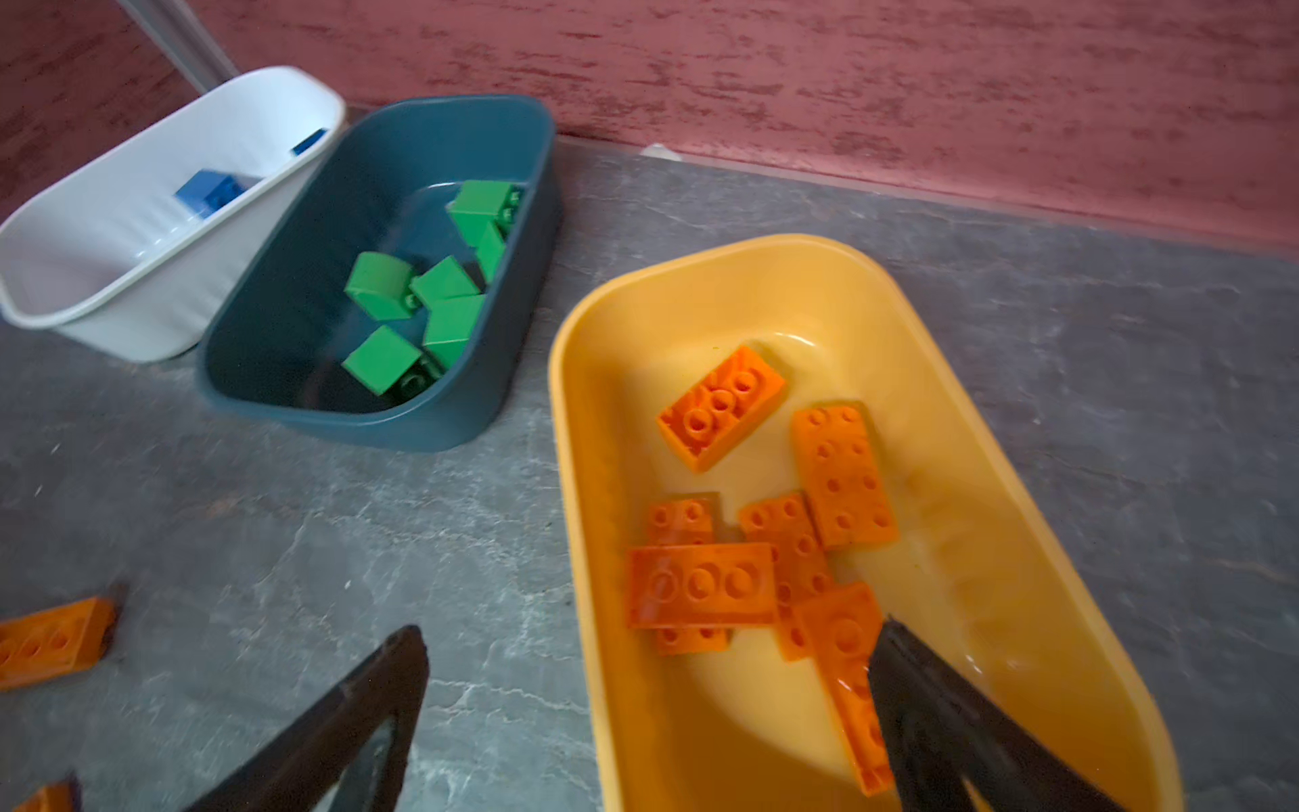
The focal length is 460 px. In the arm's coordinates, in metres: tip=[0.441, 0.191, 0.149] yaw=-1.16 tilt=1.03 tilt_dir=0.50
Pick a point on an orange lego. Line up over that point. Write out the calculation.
Orange lego: at (841, 618)
Spot straight below the gripper: (680, 675)
Offset right in the image: about 0.067 m
Offset up in the image: about 0.017 m
Image right, in the arm's axes = (cos(yaw), sin(yaw)) = (cos(-1.16), sin(-1.16)) = (0.399, -0.917)
Image up, in the arm's axes = (-sin(yaw), cos(yaw)) = (0.917, 0.399)
Move = offset right * image right + offset up * image up = 0.067 * (0.399, -0.917) + 0.017 * (0.917, 0.399) = (0.042, -0.055) m
Goal = tip + move = (0.441, 0.191) + (0.042, -0.055) = (0.483, 0.136) m
Distance to move = sqrt(0.042^2 + (-0.055)^2) = 0.069 m
Already lined up (within 0.02 m)? 0.069 >= 0.02, so no
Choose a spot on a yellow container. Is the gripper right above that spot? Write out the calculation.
Yellow container: at (714, 729)
Spot straight below the gripper: (680, 675)
Offset right in the image: about 0.014 m
Offset up in the image: about -0.019 m
Image right, in the arm's axes = (cos(yaw), sin(yaw)) = (cos(-1.16), sin(-1.16)) = (0.399, -0.917)
Image up, in the arm's axes = (-sin(yaw), cos(yaw)) = (0.917, 0.399)
Move = offset right * image right + offset up * image up = 0.014 * (0.399, -0.917) + (-0.019) * (0.917, 0.399) = (-0.012, -0.020) m
Goal = tip + move = (0.441, 0.191) + (-0.012, -0.020) = (0.429, 0.171) m
Distance to move = sqrt((-0.012)^2 + (-0.020)^2) = 0.023 m
Lined up (within 0.02 m)? 0.023 >= 0.02, so no
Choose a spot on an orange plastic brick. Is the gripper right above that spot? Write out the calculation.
Orange plastic brick: at (724, 407)
Spot straight below the gripper: (680, 675)
Offset right in the image: about 0.031 m
Offset up in the image: about 0.115 m
Image right, in the arm's axes = (cos(yaw), sin(yaw)) = (cos(-1.16), sin(-1.16)) = (0.399, -0.917)
Image up, in the arm's axes = (-sin(yaw), cos(yaw)) = (0.917, 0.399)
Move = offset right * image right + offset up * image up = 0.031 * (0.399, -0.917) + 0.115 * (0.917, 0.399) = (0.118, 0.017) m
Goal = tip + move = (0.441, 0.191) + (0.118, 0.017) = (0.559, 0.208) m
Distance to move = sqrt(0.118^2 + 0.017^2) = 0.119 m
Lined up (within 0.02 m)? 0.119 >= 0.02, so no
